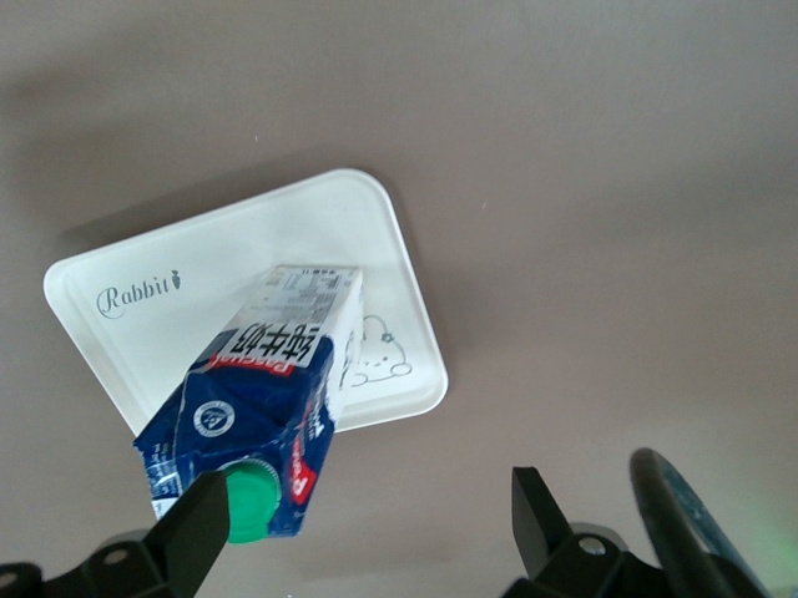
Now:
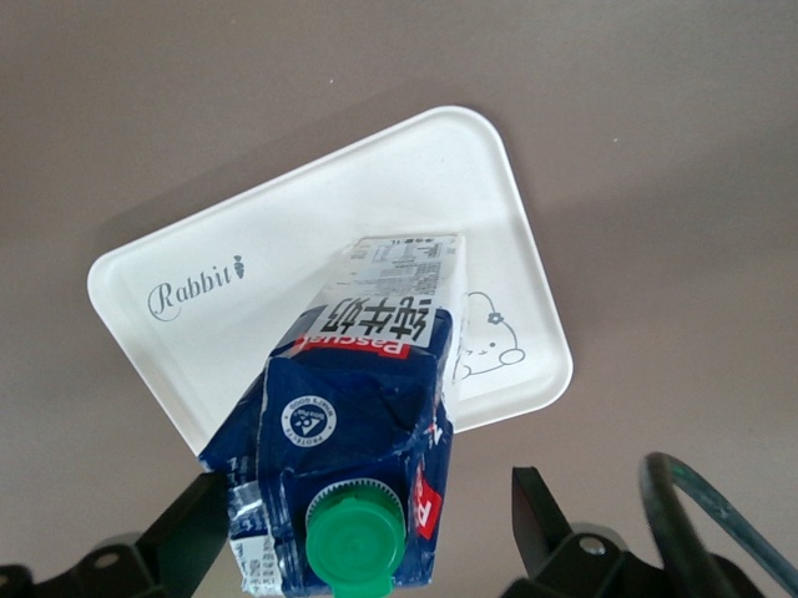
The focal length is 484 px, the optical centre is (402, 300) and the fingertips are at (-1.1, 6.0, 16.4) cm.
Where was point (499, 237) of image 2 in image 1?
[390, 273]
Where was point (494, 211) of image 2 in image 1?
[386, 253]
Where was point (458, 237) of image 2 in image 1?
[356, 271]
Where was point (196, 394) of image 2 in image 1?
[136, 380]
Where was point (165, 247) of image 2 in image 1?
[113, 258]
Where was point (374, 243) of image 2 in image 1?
[288, 271]
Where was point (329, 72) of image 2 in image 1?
[255, 132]
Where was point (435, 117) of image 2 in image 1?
[338, 176]
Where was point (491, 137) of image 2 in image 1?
[383, 197]
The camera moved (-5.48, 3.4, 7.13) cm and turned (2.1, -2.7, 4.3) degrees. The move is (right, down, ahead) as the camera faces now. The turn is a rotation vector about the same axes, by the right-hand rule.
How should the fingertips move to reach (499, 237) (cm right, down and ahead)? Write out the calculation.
In image 1: (390, 273)
Lens distortion: small
With the camera's turn undone = (390, 273) rotated by (-2.1, 2.7, -4.3) degrees = (411, 291)
Parallax in x = 411 − 499 = -88 px
Pixels from centre = 411 − 402 = 9 px
Depth = (focal length × move right − pixels from centre × move ahead) ÷ parallax = (484 × (-5.48) − 9 × 7.13) ÷ (-88) = (-2652.32 − 64.17) ÷ (-88) = -2716.49 ÷ (-88) = 30.9 cm
Right of the camera = (x − centre x) × depth ÷ focal length = (499 − 402) × 30.9 ÷ 484 = 6.2 cm
Down from the camera = (y − centre y) × depth ÷ focal length = (237 − 300) × 30.9 ÷ 484 = -4.0 cm
From the fingertips = (right, down, depth) − fingertips = (6.2, -4.0, 30.9) − (-1.1, 6.0, 16.4) = (7.3, -10.0, 14.5) cm
Would closing now pinch that exact spot? no
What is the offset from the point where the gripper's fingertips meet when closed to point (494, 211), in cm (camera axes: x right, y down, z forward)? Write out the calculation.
In image 1: (386, 253)
Lens distortion: small
With the camera's turn undone = (386, 253) rotated by (-2.1, 2.7, -4.3) degrees = (406, 271)
Parallax in x = 406 − 494 = -88 px
Pixels from centre = 406 − 402 = 4 px
Depth = (focal length × move right − pixels from centre × move ahead) ÷ parallax = (484 × (-5.48) − 4 × 7.13) ÷ (-88) = (-2652.32 − 28.52) ÷ (-88) = -2680.84 ÷ (-88) = 30.5 cm
Right of the camera = (x − centre x) × depth ÷ focal length = (494 − 402) × 30.5 ÷ 484 = 5.8 cm
Down from the camera = (y − centre y) × depth ÷ focal length = (211 − 300) × 30.5 ÷ 484 = -5.6 cm
From the fingertips = (right, down, depth) − fingertips = (5.8, -5.6, 30.5) − (-1.1, 6.0, 16.4) = (6.9, -11.6, 14.1) cm
Would closing now pinch that exact spot? no
